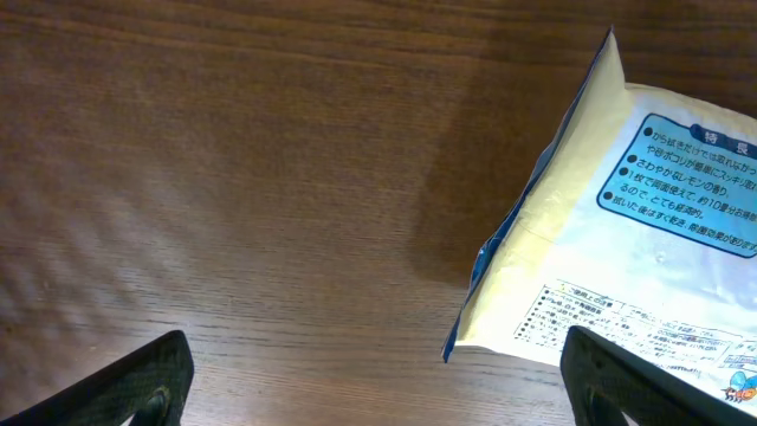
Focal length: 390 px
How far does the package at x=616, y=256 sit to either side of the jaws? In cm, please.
9.0 cm right.
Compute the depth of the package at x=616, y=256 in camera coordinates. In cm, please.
14.4 cm.
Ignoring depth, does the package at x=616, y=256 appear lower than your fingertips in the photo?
No.
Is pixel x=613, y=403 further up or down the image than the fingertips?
Down.
